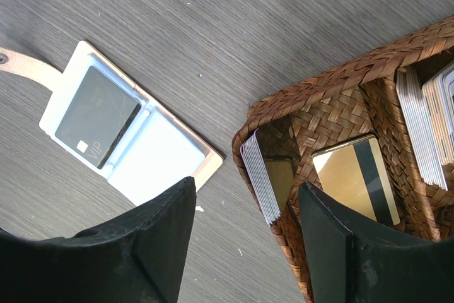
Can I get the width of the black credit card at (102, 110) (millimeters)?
Approximately 54 mm
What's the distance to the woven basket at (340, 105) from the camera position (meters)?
Approximately 0.221 m
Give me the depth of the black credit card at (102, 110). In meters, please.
Approximately 0.243 m
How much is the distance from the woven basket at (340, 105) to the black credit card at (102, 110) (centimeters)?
Approximately 20.7 cm
